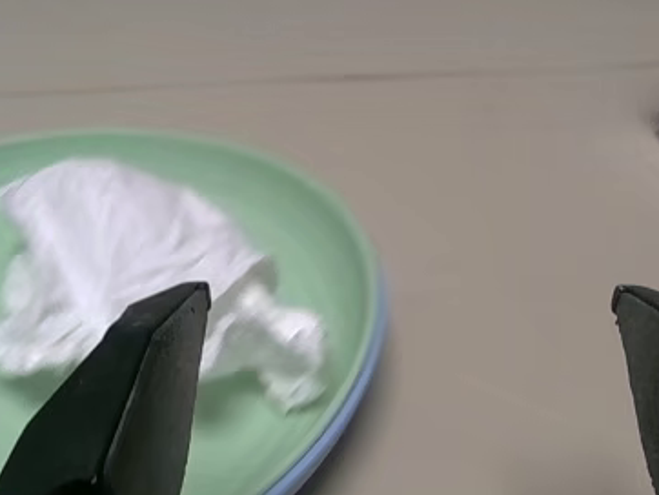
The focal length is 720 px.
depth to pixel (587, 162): 30.6 cm
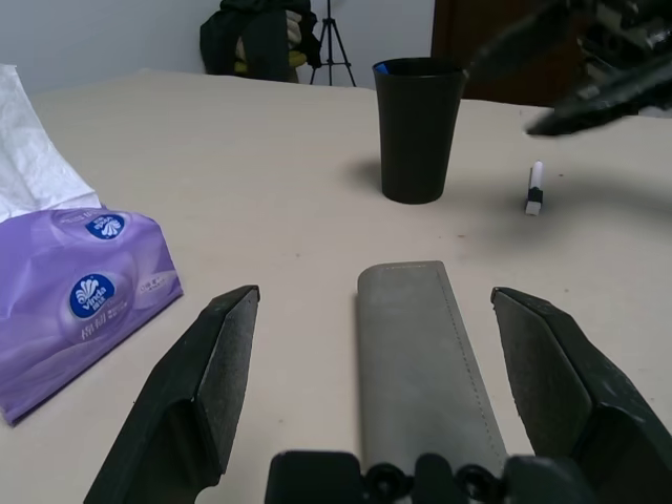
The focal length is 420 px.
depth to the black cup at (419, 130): 34.0 cm
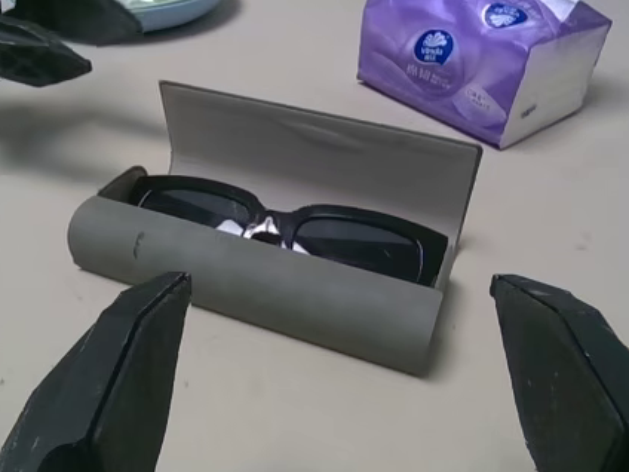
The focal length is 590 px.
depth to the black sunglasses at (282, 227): 23.6 cm
